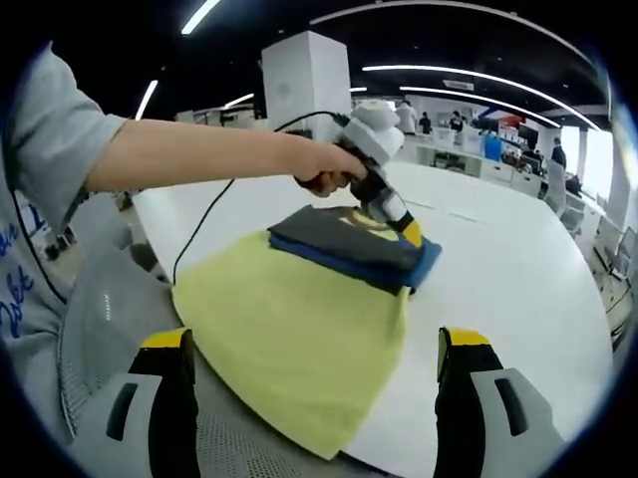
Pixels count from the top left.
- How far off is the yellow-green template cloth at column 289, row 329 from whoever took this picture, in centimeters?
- 24 cm.
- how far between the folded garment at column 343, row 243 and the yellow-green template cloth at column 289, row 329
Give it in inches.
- 8 in.
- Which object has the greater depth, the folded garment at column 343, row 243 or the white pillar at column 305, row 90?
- The white pillar.
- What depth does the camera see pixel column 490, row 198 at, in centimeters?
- 58 cm.
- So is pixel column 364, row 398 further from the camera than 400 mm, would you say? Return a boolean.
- False
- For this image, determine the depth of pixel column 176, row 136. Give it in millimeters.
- 149 mm.
